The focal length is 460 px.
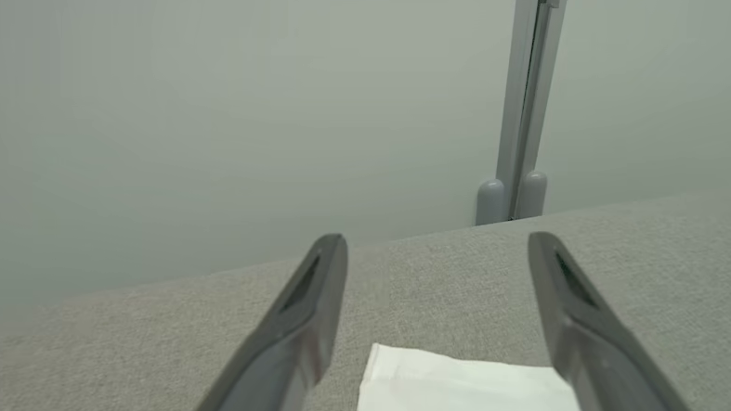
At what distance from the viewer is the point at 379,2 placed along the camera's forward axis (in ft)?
1.600

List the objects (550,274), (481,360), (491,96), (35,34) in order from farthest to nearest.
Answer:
(491,96) > (35,34) > (481,360) > (550,274)

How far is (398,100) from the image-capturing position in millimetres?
553

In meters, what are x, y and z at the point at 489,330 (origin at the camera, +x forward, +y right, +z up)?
(0.236, 0.067, -0.068)

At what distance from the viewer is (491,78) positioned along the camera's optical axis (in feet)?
1.844

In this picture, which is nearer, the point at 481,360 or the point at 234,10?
the point at 481,360

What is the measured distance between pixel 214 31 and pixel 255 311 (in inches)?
12.60

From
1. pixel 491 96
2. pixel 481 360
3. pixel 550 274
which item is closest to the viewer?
pixel 550 274

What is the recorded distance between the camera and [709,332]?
0.216m

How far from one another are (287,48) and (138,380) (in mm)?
362

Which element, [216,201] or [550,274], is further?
[216,201]

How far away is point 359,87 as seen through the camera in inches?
21.10

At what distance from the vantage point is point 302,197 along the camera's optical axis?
60.2 centimetres

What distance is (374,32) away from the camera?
1.655ft

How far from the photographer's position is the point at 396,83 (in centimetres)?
54.1

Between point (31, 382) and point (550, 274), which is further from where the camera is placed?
point (31, 382)

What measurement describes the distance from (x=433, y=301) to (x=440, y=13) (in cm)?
36.7

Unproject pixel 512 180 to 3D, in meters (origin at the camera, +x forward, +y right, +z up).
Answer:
(0.662, 0.221, 0.038)

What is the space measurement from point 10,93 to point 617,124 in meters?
0.728

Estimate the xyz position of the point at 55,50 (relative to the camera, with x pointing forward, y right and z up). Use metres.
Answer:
(0.465, -0.280, 0.142)

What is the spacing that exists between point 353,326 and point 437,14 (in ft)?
1.267

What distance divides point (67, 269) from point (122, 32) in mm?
296

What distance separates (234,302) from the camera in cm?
28.0
